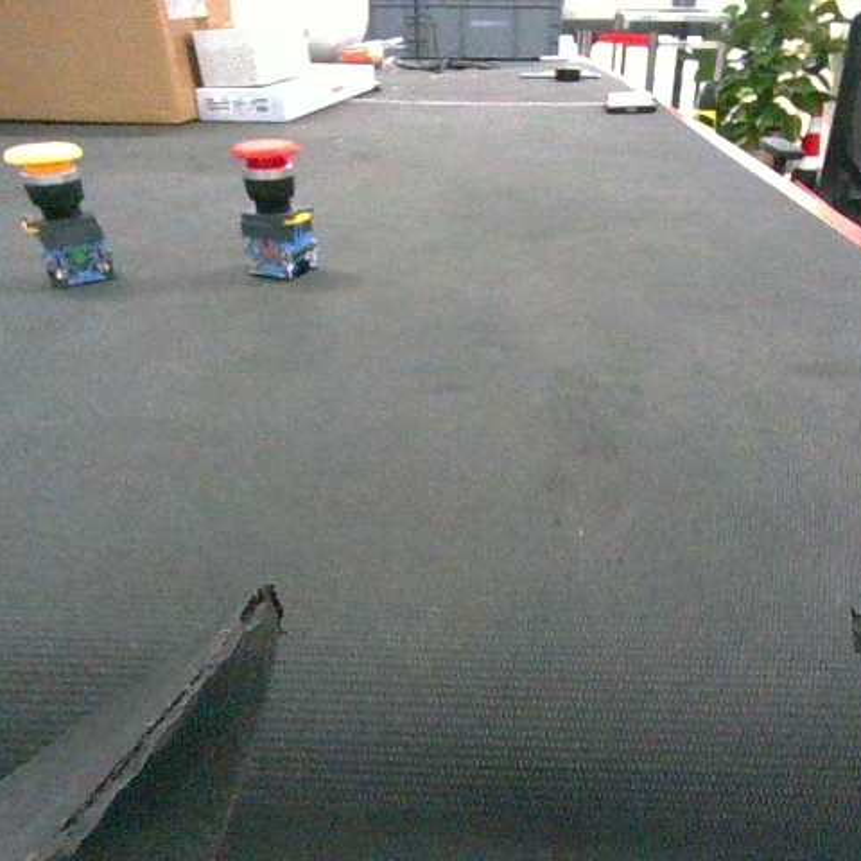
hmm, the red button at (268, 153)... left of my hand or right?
Left
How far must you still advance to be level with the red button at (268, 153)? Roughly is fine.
Approximately 15 inches
